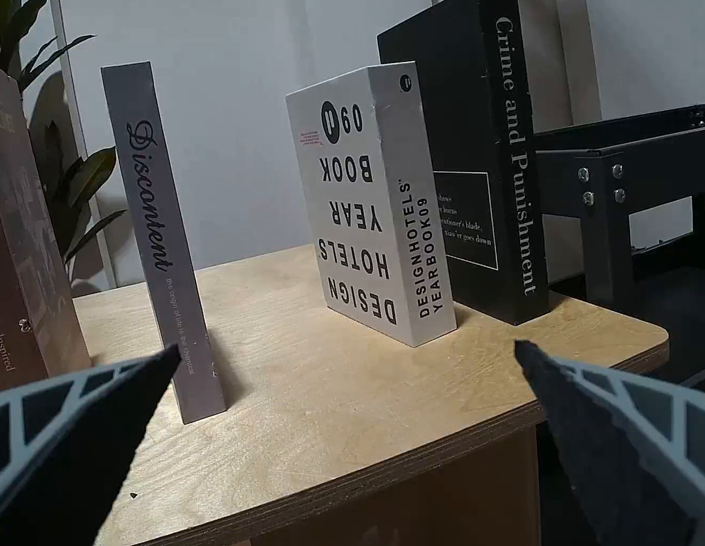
Prompt: The point at (695,157) to the point at (609,246), how far (cm)? Digits only.
Response: 13.2

Prompt: depth from camera for the point at (225,163)
Report lengths in cm. Digits only.
Response: 182.0

Prompt: Is the point at (384,371) more remote from the camera than the point at (242,6)? Write 1 for yes and 0 for no.
Response: 0

Prompt: Say the depth of the point at (659,184). Report lengths in cm. Digits only.
Response: 42.4

Prompt: How far apart, point to point, are the point at (384,371) and the point at (282,423) (cm)? Digits only.
Response: 8.6

Prompt: distance camera the point at (695,157)
Report lengths in cm. Digits only.
Response: 43.6

